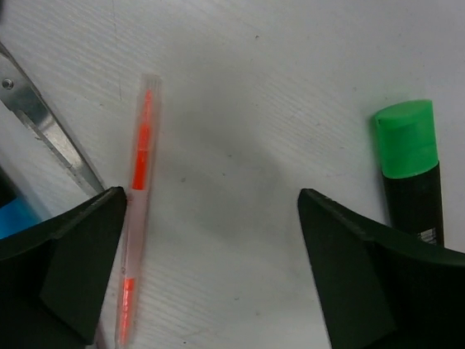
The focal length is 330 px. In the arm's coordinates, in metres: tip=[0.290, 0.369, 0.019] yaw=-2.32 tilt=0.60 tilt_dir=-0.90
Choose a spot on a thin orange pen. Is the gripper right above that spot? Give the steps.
Thin orange pen: at (151, 83)
Going straight down, the gripper lands at: (207, 185)
Gap right in the image ~ -0.025 m
Gap up in the image ~ 0.050 m
Image right, in the arm's axes = (cos(yaw), sin(yaw)) = (cos(-2.32), sin(-2.32)) = (-0.681, -0.732)
Image up, in the arm's axes = (-sin(yaw), cos(yaw)) = (0.732, -0.681)
Move = gap right * image right + gap up * image up = -0.025 * (-0.681, -0.732) + 0.050 * (0.732, -0.681) = (0.054, -0.016) m
New position = tip + move = (0.290, 0.369) + (0.054, -0.016) = (0.344, 0.353) m
Distance to move = sqrt(0.054**2 + (-0.016)**2) = 0.056 m
Lined up (within 0.02 m)? 0.056 >= 0.02, so no
